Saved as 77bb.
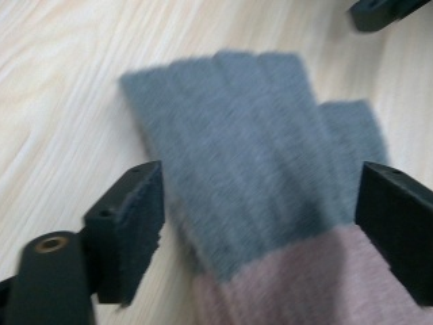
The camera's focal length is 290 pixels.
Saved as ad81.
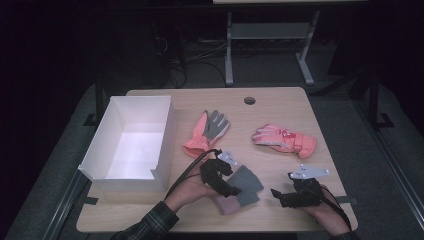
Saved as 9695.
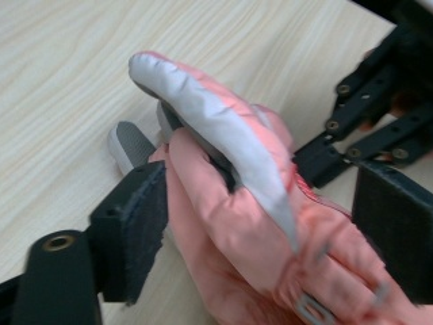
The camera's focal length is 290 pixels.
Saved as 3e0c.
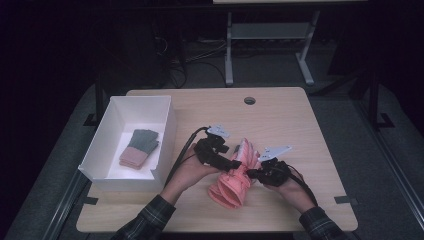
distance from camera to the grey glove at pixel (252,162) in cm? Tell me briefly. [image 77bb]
13.8cm.

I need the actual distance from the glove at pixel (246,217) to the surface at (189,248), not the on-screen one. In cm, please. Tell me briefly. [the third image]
Around 4.0cm.

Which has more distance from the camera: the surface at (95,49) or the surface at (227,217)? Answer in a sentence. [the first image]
That would be the surface at (95,49).

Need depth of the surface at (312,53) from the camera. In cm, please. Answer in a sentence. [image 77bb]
The depth is 17.9cm.

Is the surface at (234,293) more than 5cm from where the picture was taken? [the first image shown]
Yes.

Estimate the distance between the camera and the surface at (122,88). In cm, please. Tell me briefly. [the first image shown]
Around 15.6cm.

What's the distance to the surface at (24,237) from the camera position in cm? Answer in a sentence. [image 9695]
The camera is 18.1cm from the surface at (24,237).

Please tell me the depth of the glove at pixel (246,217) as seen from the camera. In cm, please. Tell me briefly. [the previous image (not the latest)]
12.5cm from the camera.

